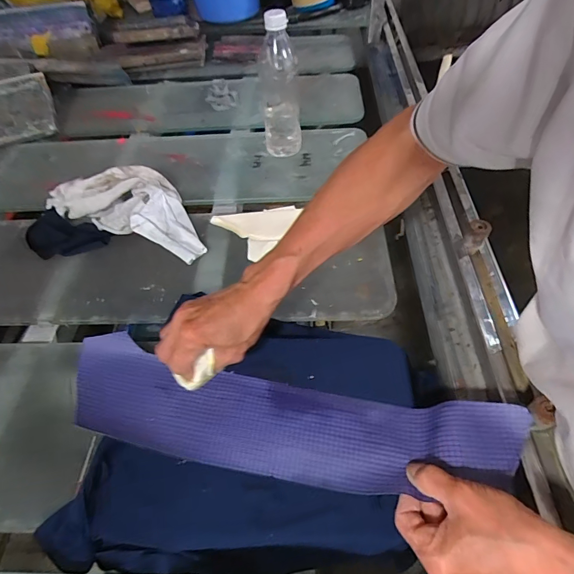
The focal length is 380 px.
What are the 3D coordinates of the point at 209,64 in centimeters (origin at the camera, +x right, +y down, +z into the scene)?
(-17.9, -51.2, 87.9)

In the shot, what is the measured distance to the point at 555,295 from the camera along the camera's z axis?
0.26m

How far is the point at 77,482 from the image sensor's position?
361mm

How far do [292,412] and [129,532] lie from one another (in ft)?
0.57

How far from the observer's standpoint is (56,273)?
20.60 inches

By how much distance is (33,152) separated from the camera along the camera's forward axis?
0.72 meters

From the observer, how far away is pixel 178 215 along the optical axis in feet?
1.88

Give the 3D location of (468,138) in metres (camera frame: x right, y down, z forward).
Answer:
(0.131, -0.107, 0.277)

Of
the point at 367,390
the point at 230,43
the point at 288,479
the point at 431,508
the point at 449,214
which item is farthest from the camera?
the point at 230,43

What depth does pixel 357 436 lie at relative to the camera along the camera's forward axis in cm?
36.6

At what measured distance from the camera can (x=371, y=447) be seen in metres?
0.36

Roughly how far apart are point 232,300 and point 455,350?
0.25 metres

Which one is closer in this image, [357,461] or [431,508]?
[431,508]

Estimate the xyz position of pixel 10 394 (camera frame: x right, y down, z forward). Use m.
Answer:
(-0.305, 0.118, 0.421)

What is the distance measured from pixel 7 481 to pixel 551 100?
0.54 m

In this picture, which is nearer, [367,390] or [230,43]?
[367,390]

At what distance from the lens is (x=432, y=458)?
0.34 meters

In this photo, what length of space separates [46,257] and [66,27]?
71.8cm

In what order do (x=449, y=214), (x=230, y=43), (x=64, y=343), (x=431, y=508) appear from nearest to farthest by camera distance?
(x=431, y=508) < (x=64, y=343) < (x=449, y=214) < (x=230, y=43)

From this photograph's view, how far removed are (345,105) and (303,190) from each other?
260 millimetres

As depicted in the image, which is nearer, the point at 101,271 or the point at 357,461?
the point at 357,461

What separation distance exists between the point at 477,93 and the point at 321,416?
0.30 meters

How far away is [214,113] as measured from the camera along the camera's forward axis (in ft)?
2.49
